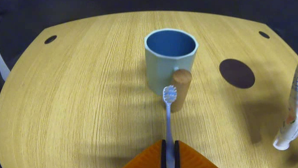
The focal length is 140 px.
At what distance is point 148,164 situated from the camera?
9.2 centimetres

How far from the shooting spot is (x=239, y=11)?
421 mm

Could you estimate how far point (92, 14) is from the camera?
0.449 metres

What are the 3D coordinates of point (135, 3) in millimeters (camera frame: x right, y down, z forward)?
(-62, -331, 423)

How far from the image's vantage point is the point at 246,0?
1.168 ft

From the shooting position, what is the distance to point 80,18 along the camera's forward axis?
0.458 m

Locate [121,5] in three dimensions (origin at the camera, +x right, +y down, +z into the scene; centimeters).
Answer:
(-11.2, -32.5, 42.7)

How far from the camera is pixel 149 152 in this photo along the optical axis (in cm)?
11.2

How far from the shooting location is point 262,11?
0.372m

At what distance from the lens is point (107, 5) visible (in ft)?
1.375

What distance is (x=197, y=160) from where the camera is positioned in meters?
0.093
